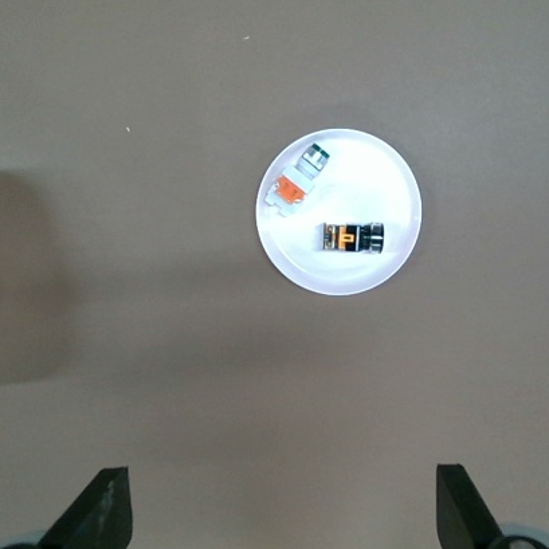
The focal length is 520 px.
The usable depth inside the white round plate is 0.012 m.
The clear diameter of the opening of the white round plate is 0.173 m.
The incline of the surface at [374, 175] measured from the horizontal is 6 deg.
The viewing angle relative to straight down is 11 deg.
